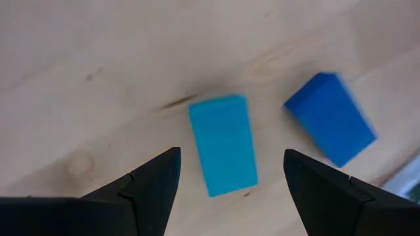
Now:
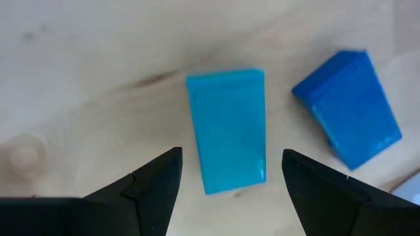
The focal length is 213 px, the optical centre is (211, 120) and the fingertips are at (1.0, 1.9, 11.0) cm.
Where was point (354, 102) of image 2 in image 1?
[332, 112]
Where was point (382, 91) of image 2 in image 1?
[354, 103]
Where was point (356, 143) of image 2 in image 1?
[338, 144]
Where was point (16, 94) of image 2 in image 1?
[77, 118]
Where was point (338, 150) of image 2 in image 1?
[324, 151]
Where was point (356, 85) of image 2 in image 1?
[331, 99]
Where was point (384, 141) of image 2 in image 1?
[361, 142]
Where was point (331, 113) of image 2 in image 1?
[314, 121]
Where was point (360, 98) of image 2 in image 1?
[336, 108]
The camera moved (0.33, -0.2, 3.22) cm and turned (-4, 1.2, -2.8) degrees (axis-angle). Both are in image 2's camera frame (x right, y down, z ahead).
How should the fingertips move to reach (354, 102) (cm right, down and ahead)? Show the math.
Match in image 1: (332, 112)
Lens distortion: small
Without the rotation = (332, 112) rotated by (4, -1.2, 2.8) degrees = (327, 103)
Parallax in x = 327 − 354 = -27 px
Pixels from centre = 327 − 211 = 116 px
Depth = (focal length × move right − pixels from centre × move ahead) ÷ parallax = (213 × 0.33 − 116 × 3.22) ÷ (-27) = (70.29 − 373.52) ÷ (-27) = -303.23 ÷ (-27) = 11.2 cm
Right of the camera = (x − centre x) × depth ÷ focal length = (354 − 211) × 11.2 ÷ 213 = 7.5 cm
Down from the camera = (y − centre y) × depth ÷ focal length = (102 − 120) × 11.2 ÷ 213 = -0.9 cm
Offset = (right, down, depth) − fingertips = (7.5, -0.9, 11.2) − (1.0, 1.9, 11.0) = (6.5, -2.8, 0.2) cm
Between the fingers? no
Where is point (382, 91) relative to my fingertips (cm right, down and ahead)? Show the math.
Match in image 1: (354, 103)
Lens distortion: small
Without the rotation = (354, 103) rotated by (4, -1.2, 2.8) degrees = (350, 95)
Parallax in x = 350 − 382 = -32 px
Pixels from centre = 350 − 211 = 139 px
Depth = (focal length × move right − pixels from centre × move ahead) ÷ parallax = (213 × 0.33 − 139 × 3.22) ÷ (-32) = (70.29 − 447.58) ÷ (-32) = -377.29 ÷ (-32) = 11.8 cm
Right of the camera = (x − centre x) × depth ÷ focal length = (382 − 211) × 11.8 ÷ 213 = 9.5 cm
Down from the camera = (y − centre y) × depth ÷ focal length = (91 − 120) × 11.8 ÷ 213 = -1.6 cm
Offset = (right, down, depth) − fingertips = (9.5, -1.6, 11.8) − (1.0, 1.9, 11.0) = (8.5, -3.5, 0.8) cm
Between the fingers? no
